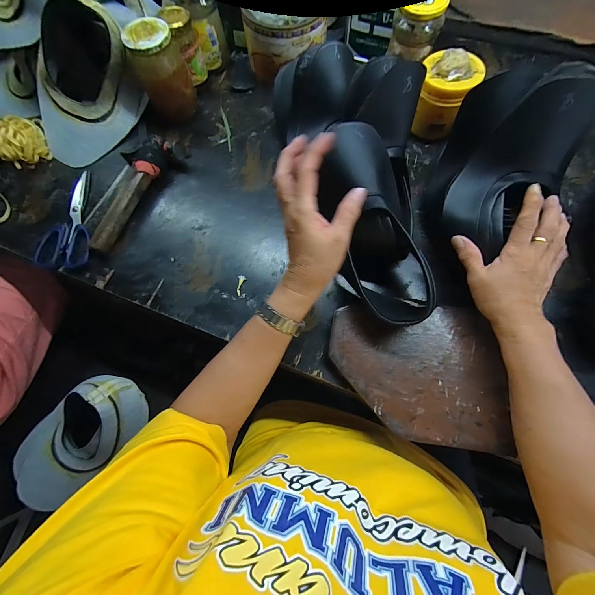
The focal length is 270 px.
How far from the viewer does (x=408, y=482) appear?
0.906ft

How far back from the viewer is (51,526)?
18.6cm

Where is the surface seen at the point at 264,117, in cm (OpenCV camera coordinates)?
(-6.1, -33.6, 50.7)

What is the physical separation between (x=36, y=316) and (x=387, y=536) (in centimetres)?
70.2

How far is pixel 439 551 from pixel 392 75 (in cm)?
45.2

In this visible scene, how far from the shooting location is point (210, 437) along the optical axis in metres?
0.266

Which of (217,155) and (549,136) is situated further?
(217,155)

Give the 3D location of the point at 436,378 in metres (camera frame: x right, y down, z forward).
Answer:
(0.174, 0.101, 0.344)

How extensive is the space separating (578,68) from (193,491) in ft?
1.779

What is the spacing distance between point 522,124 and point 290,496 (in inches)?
17.64

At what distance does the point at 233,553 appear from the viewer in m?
0.161

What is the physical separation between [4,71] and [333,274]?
0.737 metres

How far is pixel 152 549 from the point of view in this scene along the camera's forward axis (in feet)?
0.523

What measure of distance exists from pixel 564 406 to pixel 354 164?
1.075ft

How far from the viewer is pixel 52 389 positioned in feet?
2.096

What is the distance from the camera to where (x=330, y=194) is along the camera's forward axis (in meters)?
0.325

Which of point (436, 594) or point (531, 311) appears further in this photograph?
point (531, 311)

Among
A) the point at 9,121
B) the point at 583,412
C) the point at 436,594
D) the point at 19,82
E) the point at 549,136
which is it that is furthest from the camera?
the point at 19,82

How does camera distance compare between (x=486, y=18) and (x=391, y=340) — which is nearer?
(x=391, y=340)

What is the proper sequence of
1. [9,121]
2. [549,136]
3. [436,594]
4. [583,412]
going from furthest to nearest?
[9,121] > [549,136] > [583,412] > [436,594]

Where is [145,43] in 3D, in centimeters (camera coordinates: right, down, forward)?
(-21.8, -36.3, 38.8)

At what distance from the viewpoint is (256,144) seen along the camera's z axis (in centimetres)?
49.2

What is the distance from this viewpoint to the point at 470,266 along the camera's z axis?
0.334m
